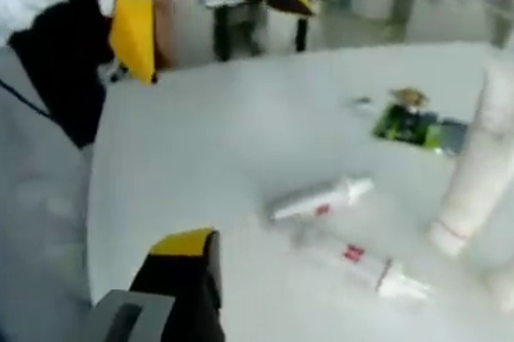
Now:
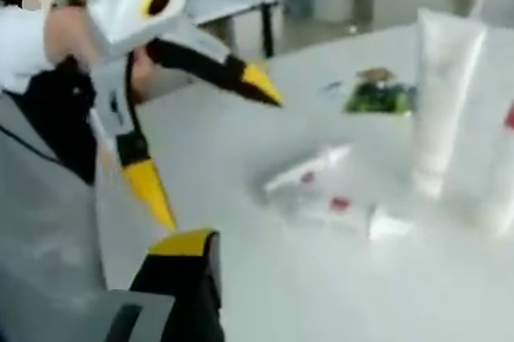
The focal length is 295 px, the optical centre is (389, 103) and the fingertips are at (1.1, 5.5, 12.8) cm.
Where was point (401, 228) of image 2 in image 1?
[416, 290]
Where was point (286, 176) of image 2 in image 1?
[299, 206]
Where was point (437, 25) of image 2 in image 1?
[503, 85]
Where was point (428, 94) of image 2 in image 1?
[476, 155]
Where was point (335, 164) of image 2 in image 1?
[354, 199]
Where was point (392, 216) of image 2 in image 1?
[408, 275]
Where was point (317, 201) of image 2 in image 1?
[331, 241]
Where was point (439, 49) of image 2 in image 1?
[500, 113]
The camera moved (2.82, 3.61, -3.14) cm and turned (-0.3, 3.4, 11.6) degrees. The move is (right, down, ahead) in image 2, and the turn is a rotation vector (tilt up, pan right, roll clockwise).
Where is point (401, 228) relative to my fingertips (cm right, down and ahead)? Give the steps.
In image 1: (416, 290)
Lens distortion: too large to triangulate
Estimated depth ≈ 24.1 cm
Right of the camera ≈ 1.1 cm
Down from the camera ≈ 10.9 cm
Offset = (right, down, depth) - fingertips = (1.1, 10.9, 24.1) - (1.1, 5.5, 12.8) = (0.0, 5.4, 11.3) cm
Would closing now pinch that exact spot? no
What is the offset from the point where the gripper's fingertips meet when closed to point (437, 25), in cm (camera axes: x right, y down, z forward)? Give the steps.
In image 1: (503, 85)
Lens distortion: too large to triangulate
Estimated depth ≈ 23.5 cm
Right of the camera ≈ 3.9 cm
Down from the camera ≈ -6.4 cm
Offset = (right, down, depth) - fingertips = (3.9, -6.4, 23.5) - (1.1, 5.5, 12.8) = (2.8, -11.9, 10.7) cm
Would closing now pinch that exact spot? no
